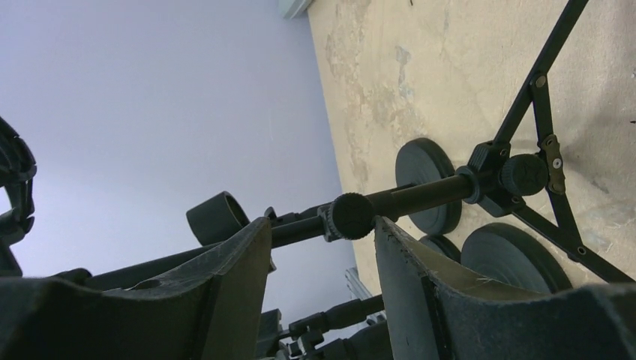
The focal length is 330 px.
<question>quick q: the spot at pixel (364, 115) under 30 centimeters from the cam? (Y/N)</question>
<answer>N</answer>
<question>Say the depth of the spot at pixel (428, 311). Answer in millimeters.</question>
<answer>71 millimeters</answer>
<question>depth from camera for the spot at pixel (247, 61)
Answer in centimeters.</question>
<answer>70.9 centimeters</answer>
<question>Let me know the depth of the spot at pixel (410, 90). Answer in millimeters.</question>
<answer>357 millimeters</answer>
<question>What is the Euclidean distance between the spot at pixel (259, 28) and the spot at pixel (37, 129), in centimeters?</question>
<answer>48.8 centimeters</answer>
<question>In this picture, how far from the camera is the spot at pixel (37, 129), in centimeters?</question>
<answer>63.5 centimeters</answer>
